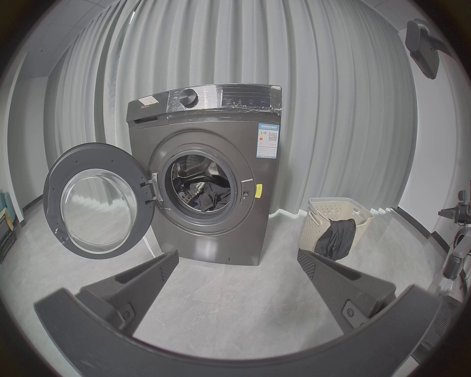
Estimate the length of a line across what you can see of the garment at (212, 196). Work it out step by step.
True size ≈ 14.4 cm
Opposite edges: (208, 210), (216, 184)
Size in the image = sqrt((216 - 208)^2 + (210 - 184)^2) = 27 px
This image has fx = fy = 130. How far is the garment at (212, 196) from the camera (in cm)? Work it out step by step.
Depth = focal length * true size / size in the image = 130 * 14.4 / 27 = 69.3 cm
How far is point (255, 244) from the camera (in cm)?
56.9
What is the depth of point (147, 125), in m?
0.392
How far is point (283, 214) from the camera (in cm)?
115.5
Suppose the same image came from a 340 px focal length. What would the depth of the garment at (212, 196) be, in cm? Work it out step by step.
Depth = focal length * true size / size in the image = 340 * 14.4 / 27 = 181.3 cm
